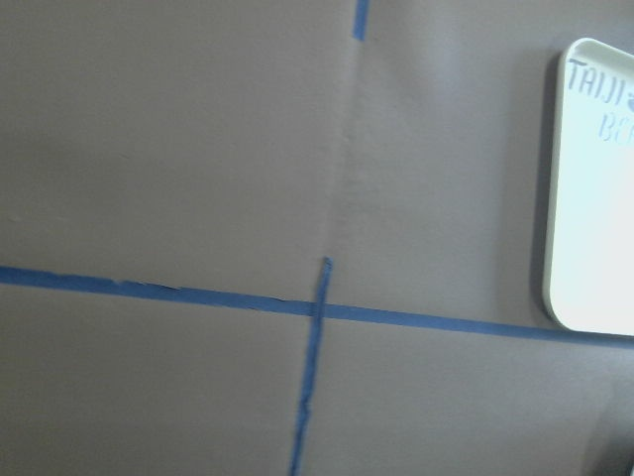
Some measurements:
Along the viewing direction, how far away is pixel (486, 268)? 379 millimetres
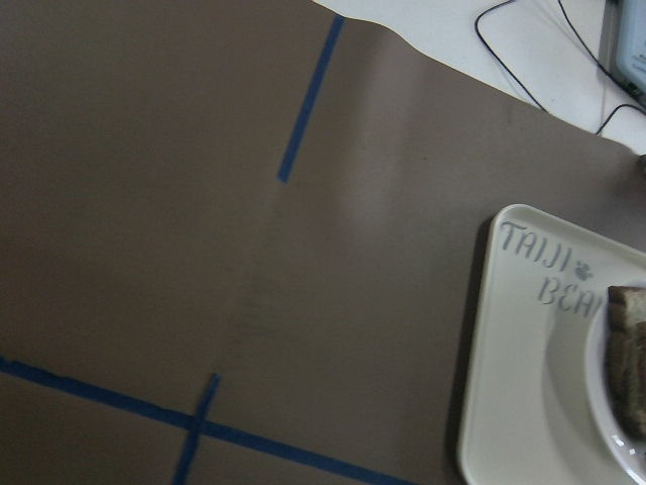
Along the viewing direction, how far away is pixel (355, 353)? 375 millimetres
